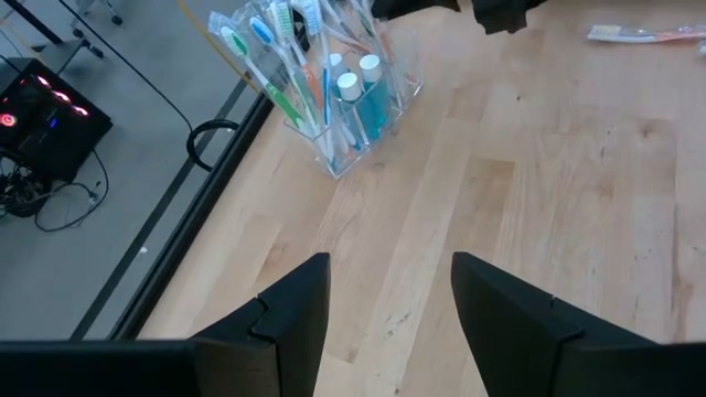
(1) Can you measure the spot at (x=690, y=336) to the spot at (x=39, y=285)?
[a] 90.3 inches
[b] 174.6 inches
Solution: [a] 90.3 inches
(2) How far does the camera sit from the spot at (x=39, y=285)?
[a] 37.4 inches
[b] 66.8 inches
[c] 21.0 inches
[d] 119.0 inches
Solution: [b] 66.8 inches
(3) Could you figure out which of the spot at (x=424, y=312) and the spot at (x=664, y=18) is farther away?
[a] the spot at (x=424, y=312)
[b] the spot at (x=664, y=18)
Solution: [b] the spot at (x=664, y=18)
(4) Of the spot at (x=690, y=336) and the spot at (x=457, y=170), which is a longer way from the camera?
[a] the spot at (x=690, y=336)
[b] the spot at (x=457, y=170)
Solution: [b] the spot at (x=457, y=170)
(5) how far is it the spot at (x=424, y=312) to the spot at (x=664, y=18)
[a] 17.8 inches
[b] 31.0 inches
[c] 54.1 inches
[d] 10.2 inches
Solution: [a] 17.8 inches
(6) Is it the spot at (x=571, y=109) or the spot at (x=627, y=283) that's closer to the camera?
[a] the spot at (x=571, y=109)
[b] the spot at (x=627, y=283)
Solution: [b] the spot at (x=627, y=283)
